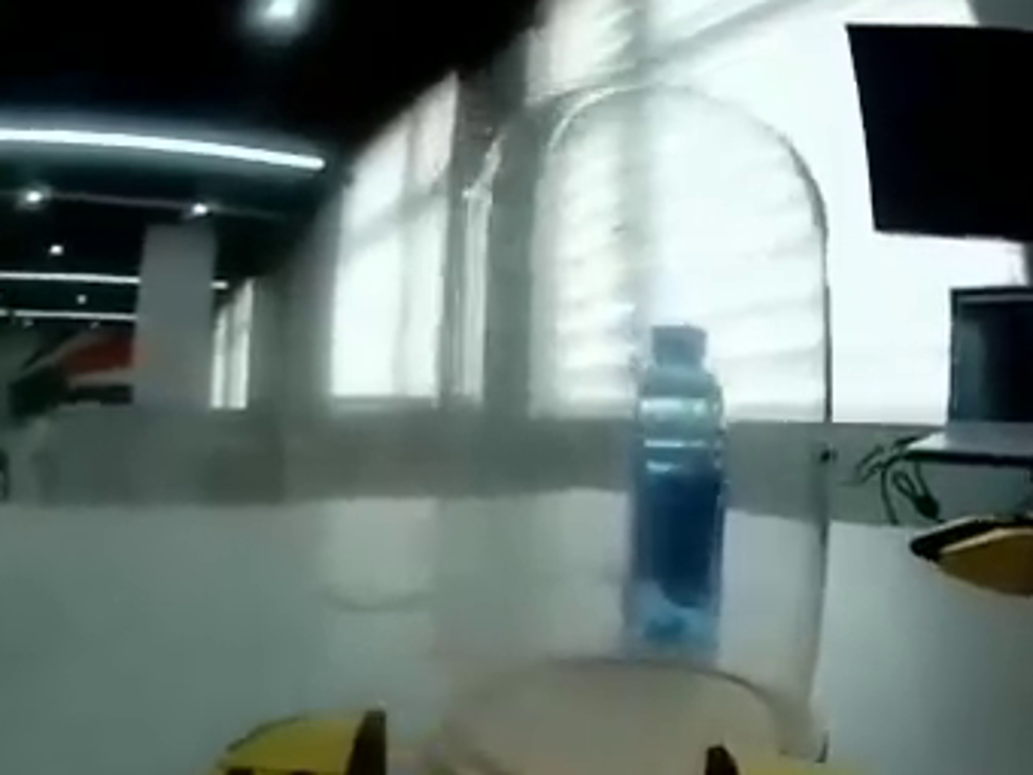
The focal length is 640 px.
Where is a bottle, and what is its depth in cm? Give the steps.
Pixel: (672, 594)
Opposite edges: (669, 650), (688, 326)
Apparent size = √((688 - 669)² + (650 - 326)²) = 325 px
Physical size ≈ 12.3 cm
Distance from the camera = focal length × physical size / apparent size = 640 × 12.3 / 325 = 24.2 cm
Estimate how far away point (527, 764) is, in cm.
22.7
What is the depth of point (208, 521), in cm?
81.3
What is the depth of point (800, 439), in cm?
23.6
